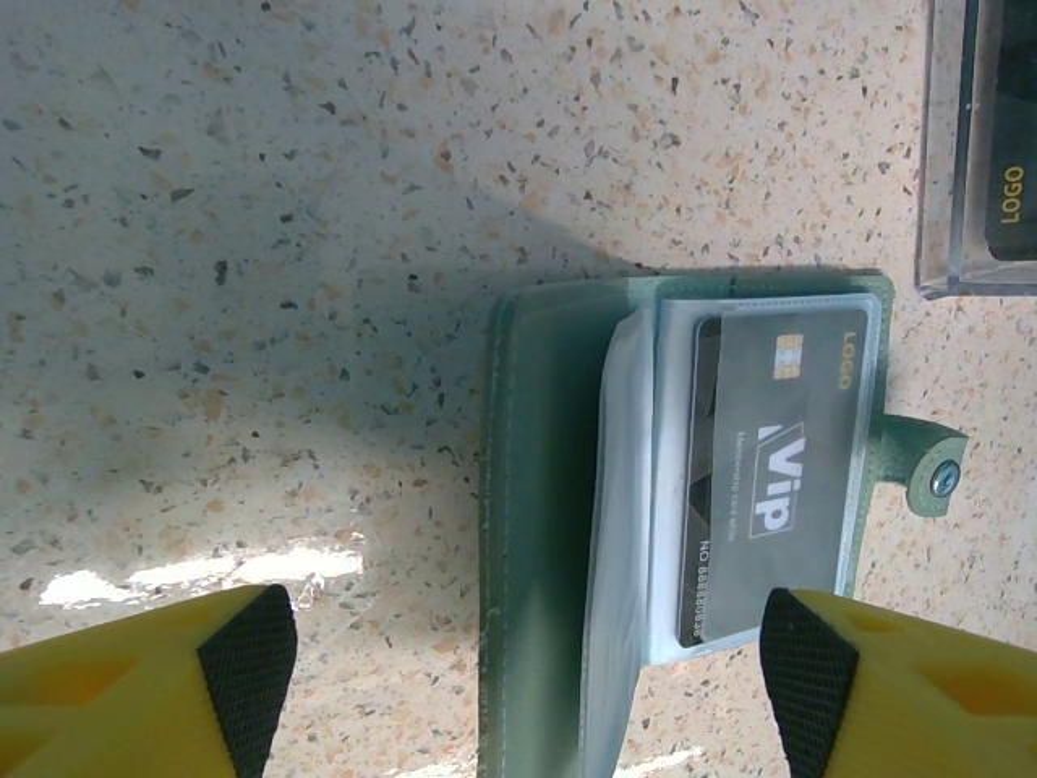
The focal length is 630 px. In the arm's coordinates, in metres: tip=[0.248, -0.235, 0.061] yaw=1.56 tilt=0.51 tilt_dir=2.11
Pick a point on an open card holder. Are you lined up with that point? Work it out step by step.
Open card holder: pixel (541, 485)
Where the gripper would land: (428, 501)
Offset right in the picture ≈ 0.019 m
Offset up in the picture ≈ 0.006 m
Picture right, in the arm's axes = (cos(yaw), sin(yaw)) = (cos(1.56), sin(1.56)) = (0.011, 1.000)
Picture up, in the arm's axes = (-sin(yaw), cos(yaw)) = (-1.000, 0.011)
Move = offset right × picture right + offset up × picture up = 0.019 × (0.011, 1.000) + 0.006 × (-1.000, 0.011) = (-0.006, 0.019) m
Target = tip + move = (0.248, -0.235) + (-0.006, 0.019) = (0.242, -0.216) m
Length of the move = √((-0.006)² + 0.019²) = 0.01992 m
Lined up (within 0.02 m)? 0.01992 < 0.02, so yes
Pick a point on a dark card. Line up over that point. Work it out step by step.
Dark card: pixel (778, 470)
Where the gripper would land: (428, 501)
Offset right in the picture ≈ 0.089 m
Offset up in the picture ≈ -0.003 m
Picture right, in the arm's axes = (cos(yaw), sin(yaw)) = (cos(1.56), sin(1.56)) = (0.011, 1.000)
Picture up, in the arm's axes = (-sin(yaw), cos(yaw)) = (-1.000, 0.011)
Move = offset right × picture right + offset up × picture up = 0.089 × (0.011, 1.000) + (-0.003) × (-1.000, 0.011) = (0.004, 0.089) m
Target = tip + move = (0.248, -0.235) + (0.004, 0.089) = (0.252, -0.146) m
Length of the move = √(0.004² + 0.089²) = 0.089 m
Lined up to begin with (within 0.02 m)? 0.089 ≥ 0.02, so no
